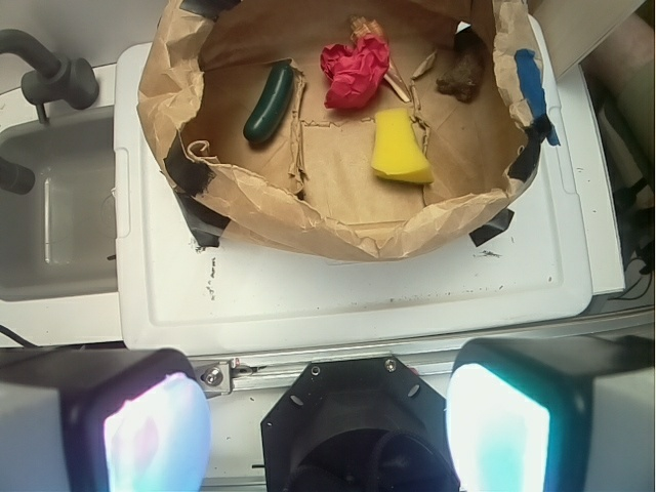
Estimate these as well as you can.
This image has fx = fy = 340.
The vector from the plastic pickle located at <269, 100> to the surface at <446, 191> has a length of 0.166 m.
In this image, the depth of the plastic pickle located at <269, 100> is roughly 0.278 m.
The camera sees the white tabletop located at <338, 292> at a depth of 0.286 m.
Looking at the surface at <586, 169> and the paper bag located at <309, 219>, the camera sits closer to the paper bag located at <309, 219>.
The segment joining the white tabletop located at <338, 292> and the paper bag located at <309, 219> has a length of 0.134 m.
The range from the camera to the surface at <446, 158> is 0.287 m.
